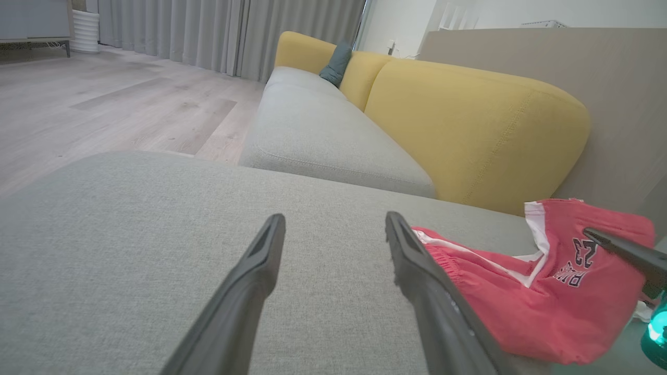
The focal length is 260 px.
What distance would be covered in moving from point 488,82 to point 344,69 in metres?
1.763

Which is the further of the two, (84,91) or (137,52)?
(137,52)

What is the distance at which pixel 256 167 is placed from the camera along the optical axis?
2.055 ft

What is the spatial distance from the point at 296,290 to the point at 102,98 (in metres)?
1.995

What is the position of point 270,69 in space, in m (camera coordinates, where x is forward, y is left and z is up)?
(3.394, 0.842, 1.746)

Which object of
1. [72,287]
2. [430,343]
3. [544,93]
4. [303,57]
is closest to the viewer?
[430,343]

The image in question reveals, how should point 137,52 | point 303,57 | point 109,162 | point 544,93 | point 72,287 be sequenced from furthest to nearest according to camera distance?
1. point 137,52
2. point 303,57
3. point 544,93
4. point 109,162
5. point 72,287

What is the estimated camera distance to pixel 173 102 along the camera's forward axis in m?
1.757

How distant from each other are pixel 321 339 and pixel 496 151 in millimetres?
671

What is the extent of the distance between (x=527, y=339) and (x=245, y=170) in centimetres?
43.9

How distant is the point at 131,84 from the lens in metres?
1.873

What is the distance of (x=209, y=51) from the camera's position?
124.32 inches

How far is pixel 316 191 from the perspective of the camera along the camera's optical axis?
0.421 metres

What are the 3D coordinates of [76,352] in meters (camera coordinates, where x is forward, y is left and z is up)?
(0.155, 0.168, -0.101)

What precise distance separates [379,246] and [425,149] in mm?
693

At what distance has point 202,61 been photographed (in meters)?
3.197

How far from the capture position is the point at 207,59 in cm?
319.3

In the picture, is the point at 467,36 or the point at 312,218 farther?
the point at 467,36

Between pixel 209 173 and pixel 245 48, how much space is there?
353.9 cm

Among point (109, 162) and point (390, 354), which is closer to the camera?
point (390, 354)

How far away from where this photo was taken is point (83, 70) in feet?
6.093

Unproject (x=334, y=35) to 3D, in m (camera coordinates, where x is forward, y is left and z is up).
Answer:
(3.324, -0.018, 2.165)

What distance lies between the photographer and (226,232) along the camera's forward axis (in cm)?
27.9
